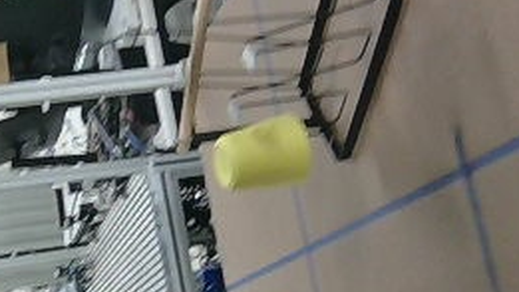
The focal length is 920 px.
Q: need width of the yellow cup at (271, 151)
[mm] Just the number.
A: 64
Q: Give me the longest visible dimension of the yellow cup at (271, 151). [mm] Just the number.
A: 101
